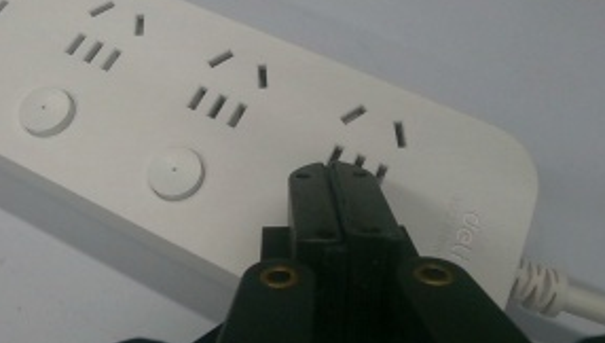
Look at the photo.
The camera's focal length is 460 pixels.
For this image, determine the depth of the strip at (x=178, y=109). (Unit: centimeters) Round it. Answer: 12 centimeters
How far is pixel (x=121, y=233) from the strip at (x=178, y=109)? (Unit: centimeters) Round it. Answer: 5 centimeters
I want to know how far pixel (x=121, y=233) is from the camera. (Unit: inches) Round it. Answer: 6 inches
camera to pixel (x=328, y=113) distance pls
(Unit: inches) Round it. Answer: 5 inches
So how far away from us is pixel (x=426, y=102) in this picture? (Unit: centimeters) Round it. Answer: 13 centimeters
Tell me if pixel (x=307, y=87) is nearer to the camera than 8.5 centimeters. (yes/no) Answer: no
